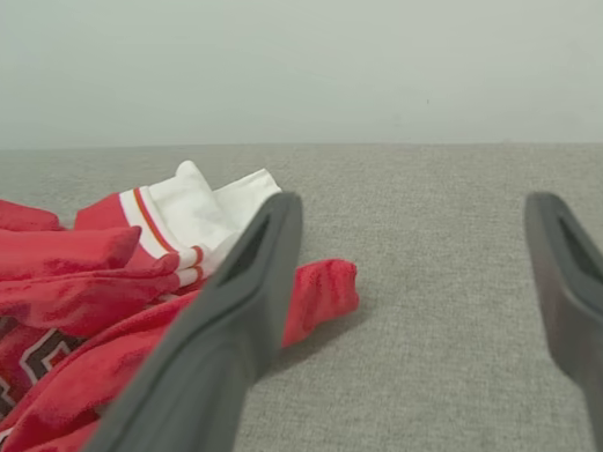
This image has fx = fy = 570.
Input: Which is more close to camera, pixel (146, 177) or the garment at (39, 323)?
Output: garment at (39, 323)
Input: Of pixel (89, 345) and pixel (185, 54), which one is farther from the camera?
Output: pixel (185, 54)
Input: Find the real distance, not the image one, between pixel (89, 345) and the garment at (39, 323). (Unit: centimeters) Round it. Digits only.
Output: 2
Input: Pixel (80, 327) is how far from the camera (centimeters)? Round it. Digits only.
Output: 25
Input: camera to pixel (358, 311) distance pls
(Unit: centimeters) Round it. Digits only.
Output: 29
